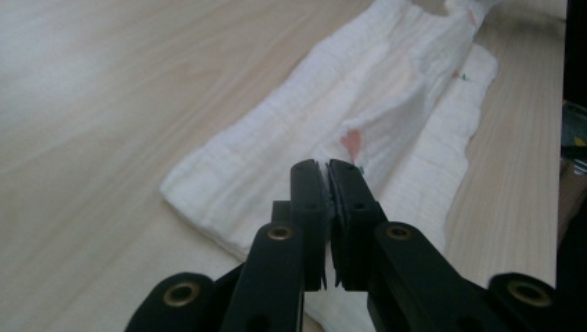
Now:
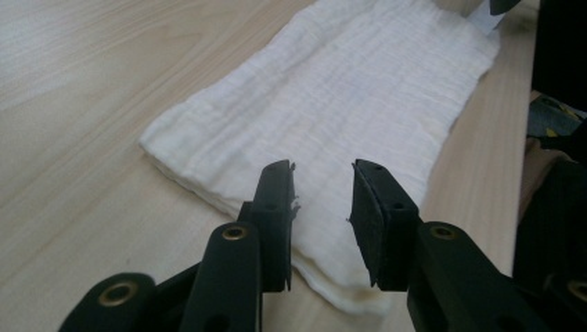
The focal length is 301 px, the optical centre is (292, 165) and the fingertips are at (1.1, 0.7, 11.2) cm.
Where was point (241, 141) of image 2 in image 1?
[259, 186]
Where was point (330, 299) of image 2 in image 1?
out of view
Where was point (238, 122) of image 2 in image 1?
[256, 165]
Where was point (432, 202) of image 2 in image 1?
[461, 245]
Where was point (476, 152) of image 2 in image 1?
[506, 187]
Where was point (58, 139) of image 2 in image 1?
[83, 187]
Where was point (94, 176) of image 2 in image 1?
[117, 226]
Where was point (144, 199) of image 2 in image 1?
[167, 249]
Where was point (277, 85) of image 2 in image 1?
[295, 123]
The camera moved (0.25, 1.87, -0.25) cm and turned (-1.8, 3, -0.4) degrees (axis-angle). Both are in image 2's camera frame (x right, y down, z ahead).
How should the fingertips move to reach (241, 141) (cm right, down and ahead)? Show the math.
Same point in image 1: (259, 186)
Lens distortion: small
Without the rotation = (259, 186) rotated by (1.8, -3, 0.4) degrees = (243, 176)
Disparity in y = 176 - 141 = 35 px
Pixels from centre = 176 - 165 = 11 px
Depth = (focal length * move down - pixels from centre * move ahead) / disparity = (301 * 1.87 - 11 * (-0.25)) / 35 = (562.87 - (-2.75)) / 35 = 565.62 / 35 = 16.2 cm
Right of the camera = (x - centre x) * depth / focal length = (241 - 292) * 16.2 / 301 = -2.7 cm
Down from the camera = (y - centre y) * depth / focal length = (141 - 165) * 16.2 / 301 = -1.3 cm
From the fingertips = (right, down, depth) - fingertips = (-2.7, -1.3, 16.2) - (1.1, 0.7, 11.2) = (-3.8, -2.0, 5.0) cm
Between the fingers? no
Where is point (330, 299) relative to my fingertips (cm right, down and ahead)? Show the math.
Same point in image 1: out of view, so can't triangulate
Depth: about 13.2 cm
Right of the camera = (x - centre x) * depth / focal length = (330 - 292) * 13.2 / 301 = 1.7 cm
Down from the camera = (y - centre y) * depth / focal length = (299 - 165) * 13.2 / 301 = 5.9 cm
From the fingertips = (right, down, depth) - fingertips = (1.7, 5.9, 13.2) - (1.1, 0.7, 11.2) = (0.6, 5.2, 2.0) cm
Between the fingers? no
